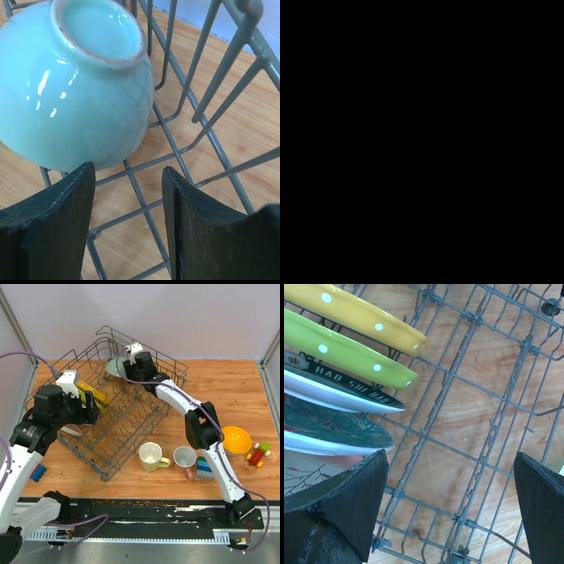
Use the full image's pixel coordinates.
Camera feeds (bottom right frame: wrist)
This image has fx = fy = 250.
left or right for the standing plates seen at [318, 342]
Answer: left
